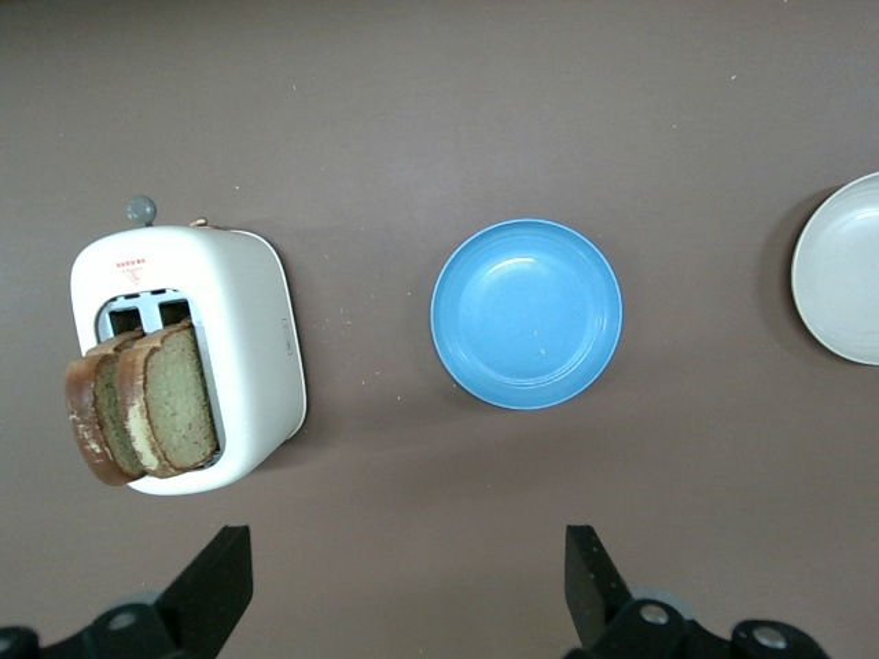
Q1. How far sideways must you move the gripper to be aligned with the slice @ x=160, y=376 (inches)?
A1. Left by 8 inches.

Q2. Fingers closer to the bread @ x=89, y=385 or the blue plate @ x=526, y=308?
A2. The bread.

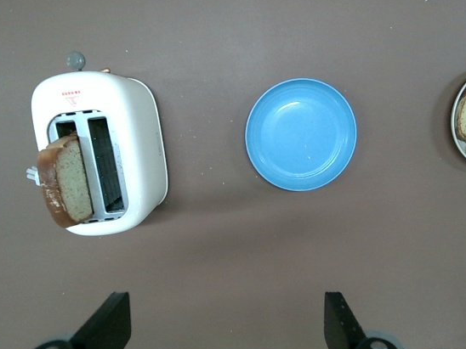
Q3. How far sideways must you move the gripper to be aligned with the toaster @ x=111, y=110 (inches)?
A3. Left by 7 inches.

